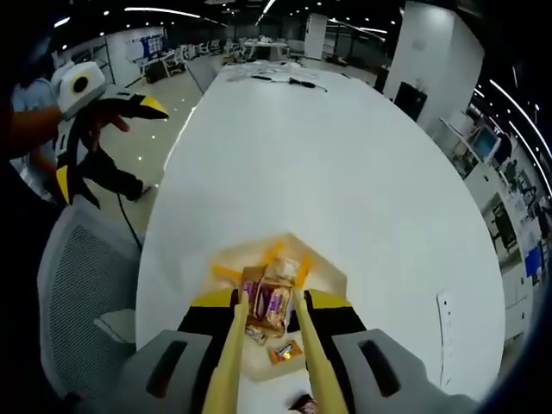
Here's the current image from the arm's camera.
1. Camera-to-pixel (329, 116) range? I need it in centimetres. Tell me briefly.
About 58.6 centimetres from the camera.
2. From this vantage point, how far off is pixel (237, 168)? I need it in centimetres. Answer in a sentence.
It's roughly 39.0 centimetres from the lens.
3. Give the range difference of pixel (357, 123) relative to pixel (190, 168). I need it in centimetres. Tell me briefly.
Approximately 19.8 centimetres.
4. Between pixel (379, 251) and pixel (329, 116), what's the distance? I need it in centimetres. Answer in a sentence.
I get 51.5 centimetres.
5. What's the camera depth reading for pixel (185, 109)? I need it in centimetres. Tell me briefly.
Estimated at 233.4 centimetres.
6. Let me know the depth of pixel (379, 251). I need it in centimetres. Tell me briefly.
29.8 centimetres.
